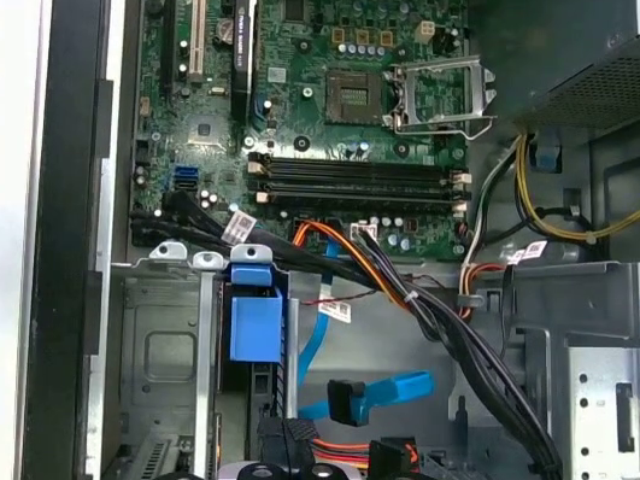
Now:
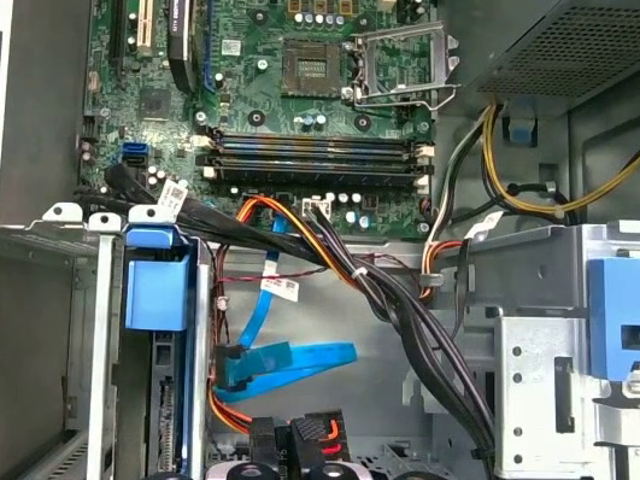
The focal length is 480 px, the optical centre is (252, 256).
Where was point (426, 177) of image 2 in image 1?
[464, 204]
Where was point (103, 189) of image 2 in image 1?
[157, 213]
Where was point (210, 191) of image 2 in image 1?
[259, 214]
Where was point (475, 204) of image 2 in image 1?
[505, 227]
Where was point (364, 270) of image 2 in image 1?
[415, 294]
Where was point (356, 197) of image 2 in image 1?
[398, 221]
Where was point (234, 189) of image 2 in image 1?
[283, 213]
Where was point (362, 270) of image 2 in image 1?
[413, 294]
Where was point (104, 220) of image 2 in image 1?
[206, 258]
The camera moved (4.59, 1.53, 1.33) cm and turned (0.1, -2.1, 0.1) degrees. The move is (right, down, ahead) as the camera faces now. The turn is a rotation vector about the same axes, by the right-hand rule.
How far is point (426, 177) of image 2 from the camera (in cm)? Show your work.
Same point in image 1: (464, 204)
Lens distortion: small
Without the rotation = (464, 204) rotated by (-0.1, 2.1, -0.1) degrees = (485, 204)
Shift in x = 485 - 426 = 59 px
Pixels from centre = 485 - 252 = 233 px
Depth = (focal length * move right - pixels from centre * move ahead) / shift = (480 * 4.59 - 233 * 1.33) / 59 = (2203.2 - 309.89) / 59 = 1893.31 / 59 = 32.1 cm
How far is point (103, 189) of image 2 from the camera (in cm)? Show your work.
Same point in image 1: (157, 213)
Lens distortion: small
Without the rotation = (157, 213) rotated by (-0.1, 2.1, -0.1) degrees = (175, 214)
Shift in x = 175 - 103 = 72 px
Pixels from centre = 175 - 252 = -77 px
Depth = (focal length * move right - pixels from centre * move ahead) / shift = (480 * 4.59 - (-77) * 1.33) / 72 = (2203.2 - (-102.41)) / 72 = 2305.61 / 72 = 32.0 cm
